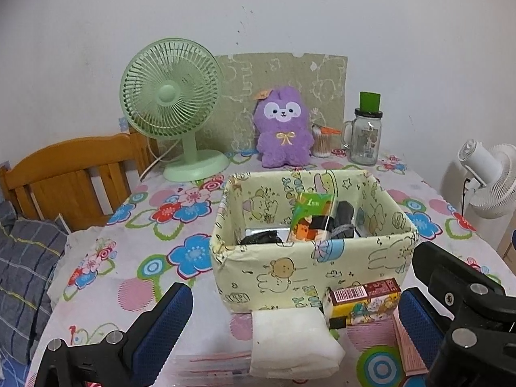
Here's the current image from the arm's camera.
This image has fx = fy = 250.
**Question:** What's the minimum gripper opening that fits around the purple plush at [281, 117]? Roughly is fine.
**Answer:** Approximately 0.12 m.

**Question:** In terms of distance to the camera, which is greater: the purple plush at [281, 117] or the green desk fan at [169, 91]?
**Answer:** The purple plush is the farther one.

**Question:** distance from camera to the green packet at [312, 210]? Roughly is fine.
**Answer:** 0.30 m or so.

